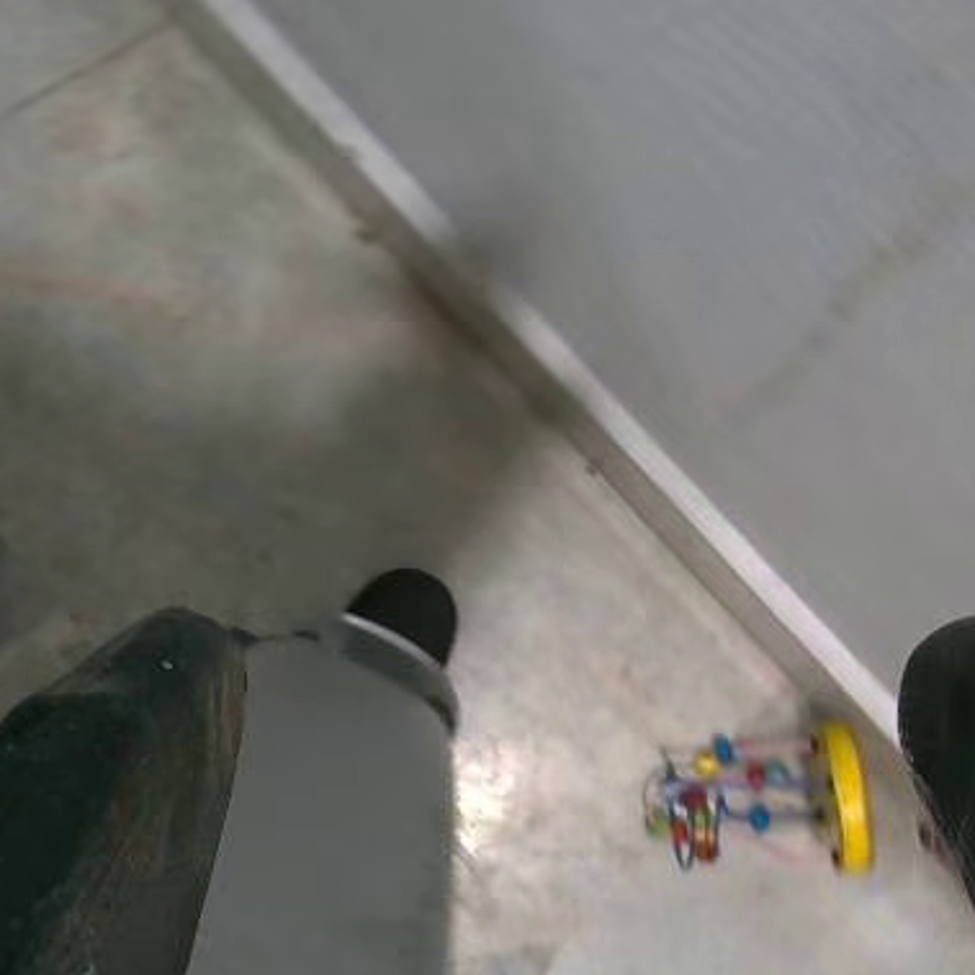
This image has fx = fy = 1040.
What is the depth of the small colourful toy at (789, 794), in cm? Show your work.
Real size ≈ 13.7 cm
Edges: (644, 794), (870, 794)
Apparent size = 870 - 644 = 226 px
Depth = focal length × real size / apparent size = 1040 × 13.7 / 226 = 63.0 cm
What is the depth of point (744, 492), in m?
0.52
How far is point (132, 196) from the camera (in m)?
0.64
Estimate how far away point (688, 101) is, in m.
0.30
